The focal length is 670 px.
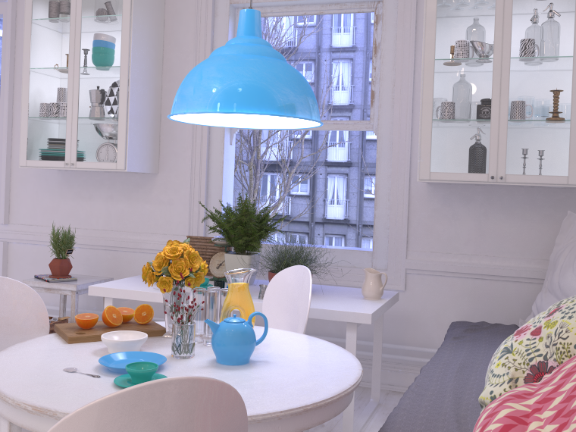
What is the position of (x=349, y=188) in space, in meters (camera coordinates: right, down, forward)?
(0.70, -0.31, 7.55)

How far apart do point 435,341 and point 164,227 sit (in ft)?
6.28

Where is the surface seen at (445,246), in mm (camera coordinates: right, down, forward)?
(924, 180, 3944)

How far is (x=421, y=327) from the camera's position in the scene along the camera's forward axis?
401cm

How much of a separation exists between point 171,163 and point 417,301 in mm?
1845

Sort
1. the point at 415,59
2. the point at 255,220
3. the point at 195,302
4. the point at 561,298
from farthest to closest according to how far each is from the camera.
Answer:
the point at 415,59, the point at 255,220, the point at 561,298, the point at 195,302

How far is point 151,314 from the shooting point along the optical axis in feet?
8.16

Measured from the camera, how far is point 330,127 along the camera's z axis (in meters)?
4.29

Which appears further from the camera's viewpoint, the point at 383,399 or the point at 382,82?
the point at 382,82

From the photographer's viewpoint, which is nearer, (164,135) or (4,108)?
(164,135)

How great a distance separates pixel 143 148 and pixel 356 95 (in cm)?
142

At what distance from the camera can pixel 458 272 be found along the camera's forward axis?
3.90 meters

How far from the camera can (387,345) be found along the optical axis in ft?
13.2

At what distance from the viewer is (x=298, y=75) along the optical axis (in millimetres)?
2339

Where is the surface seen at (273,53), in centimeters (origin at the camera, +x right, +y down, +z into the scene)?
(-5, -57, 235)

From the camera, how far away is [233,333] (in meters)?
2.05

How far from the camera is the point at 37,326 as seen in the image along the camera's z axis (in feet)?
7.91

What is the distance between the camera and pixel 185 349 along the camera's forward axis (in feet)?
6.96

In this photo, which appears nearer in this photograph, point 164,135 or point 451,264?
point 451,264

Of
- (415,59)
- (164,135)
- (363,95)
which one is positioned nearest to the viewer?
(415,59)

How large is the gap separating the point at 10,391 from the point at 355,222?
5989 mm

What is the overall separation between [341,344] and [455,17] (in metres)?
2.03

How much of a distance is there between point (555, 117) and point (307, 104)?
5.48 ft
